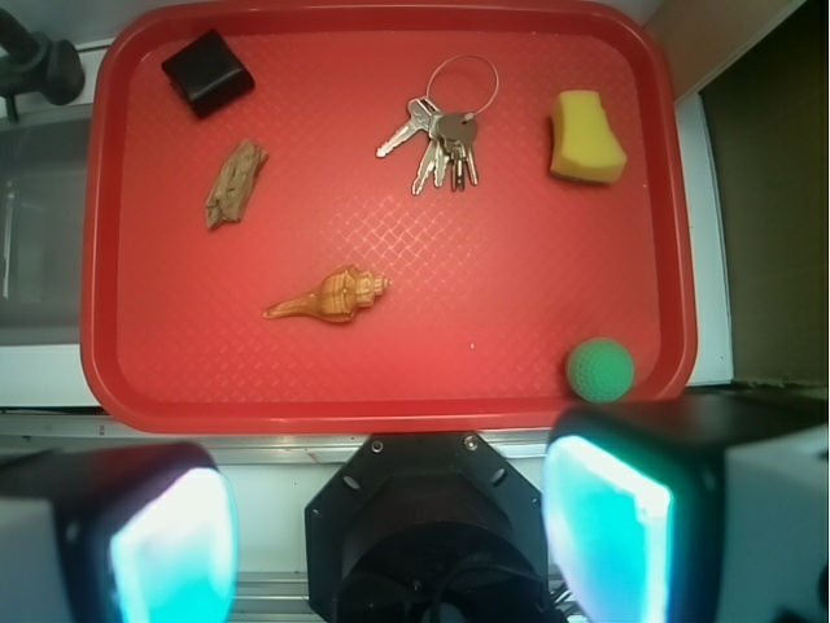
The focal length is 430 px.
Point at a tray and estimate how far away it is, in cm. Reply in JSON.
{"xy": [105, 326], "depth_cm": 27.2}
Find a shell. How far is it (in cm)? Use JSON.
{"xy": [331, 296], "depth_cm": 25.6}
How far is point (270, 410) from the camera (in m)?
0.271
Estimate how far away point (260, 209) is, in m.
0.285
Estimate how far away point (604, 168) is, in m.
0.267
